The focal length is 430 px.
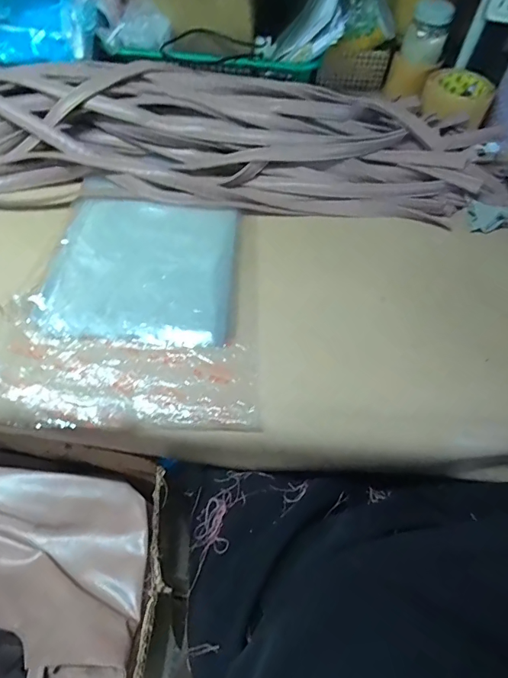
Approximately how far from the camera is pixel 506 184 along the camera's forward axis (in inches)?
25.39

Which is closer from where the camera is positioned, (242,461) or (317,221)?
(242,461)

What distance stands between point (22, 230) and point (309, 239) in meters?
0.378

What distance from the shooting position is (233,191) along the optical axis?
1.946ft

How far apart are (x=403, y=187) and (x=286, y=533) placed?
479 millimetres

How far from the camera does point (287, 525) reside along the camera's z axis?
45.6 cm

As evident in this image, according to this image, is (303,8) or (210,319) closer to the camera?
(210,319)

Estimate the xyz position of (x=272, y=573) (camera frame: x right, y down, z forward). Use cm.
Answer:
(1.8, 22.8, 40.4)

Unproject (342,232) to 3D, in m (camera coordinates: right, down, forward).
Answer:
(0.119, -0.142, 0.593)

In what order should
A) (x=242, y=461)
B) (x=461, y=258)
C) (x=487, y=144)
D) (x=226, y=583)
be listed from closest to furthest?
1. (x=226, y=583)
2. (x=242, y=461)
3. (x=461, y=258)
4. (x=487, y=144)

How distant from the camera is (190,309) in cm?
49.5

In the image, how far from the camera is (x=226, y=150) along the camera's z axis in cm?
61.0

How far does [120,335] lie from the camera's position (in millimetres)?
466

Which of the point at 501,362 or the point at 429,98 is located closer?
the point at 501,362

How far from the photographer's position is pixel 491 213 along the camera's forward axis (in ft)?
1.982

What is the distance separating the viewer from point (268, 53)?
2.450 ft

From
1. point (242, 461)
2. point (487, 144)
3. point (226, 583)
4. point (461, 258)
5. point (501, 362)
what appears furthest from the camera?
point (487, 144)

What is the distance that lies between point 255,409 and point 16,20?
2.067 ft

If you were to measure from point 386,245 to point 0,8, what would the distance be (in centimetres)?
62.4

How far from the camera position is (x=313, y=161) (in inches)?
24.44

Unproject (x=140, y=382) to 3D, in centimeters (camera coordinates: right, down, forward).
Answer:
(-11.7, 4.6, 43.7)

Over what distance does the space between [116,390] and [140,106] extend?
398mm

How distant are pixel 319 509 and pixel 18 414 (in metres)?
0.333
